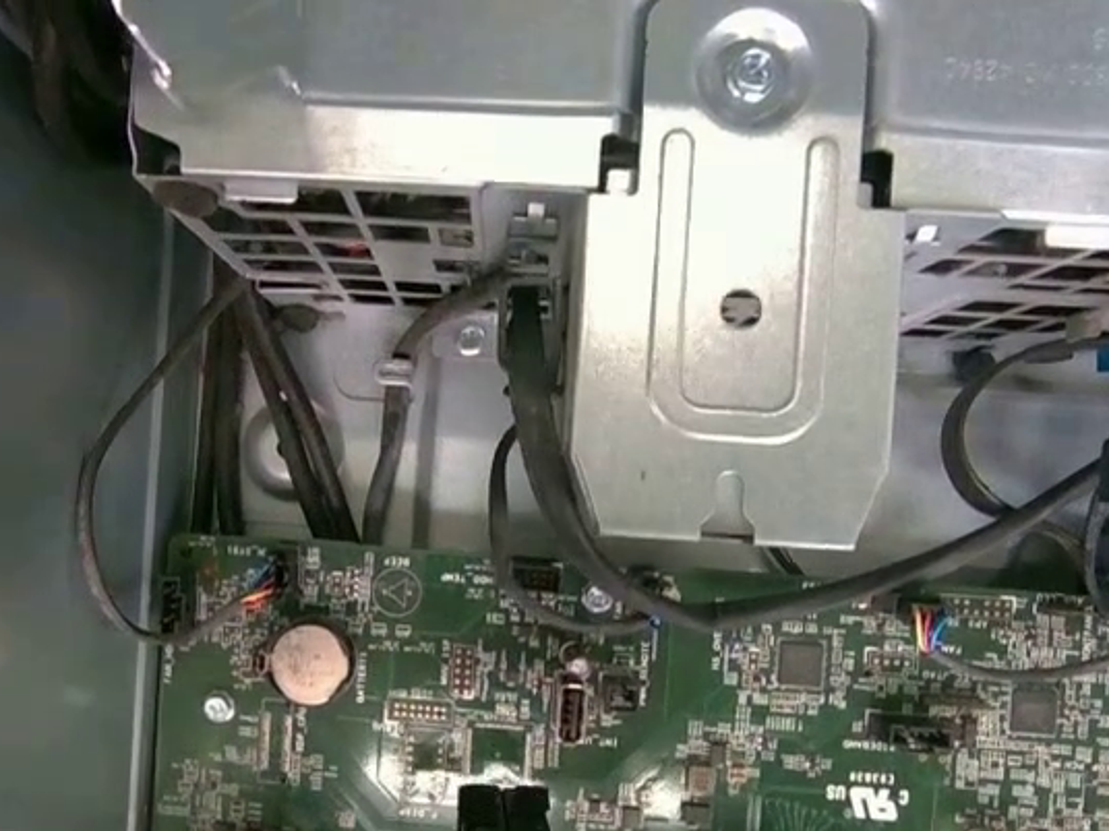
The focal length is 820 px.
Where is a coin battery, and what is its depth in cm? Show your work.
Location: (309, 662)
Opposite edges: (279, 632), (339, 691)
Apparent size = √((339 - 279)² + (691 - 632)²) = 84 px
Real size ≈ 2.1 cm
Depth = focal length · real size / apparent size = 820 · 2.1 / 84 = 20.5 cm
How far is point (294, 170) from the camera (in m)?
0.130
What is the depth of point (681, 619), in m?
0.181
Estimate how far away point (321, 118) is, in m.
0.129
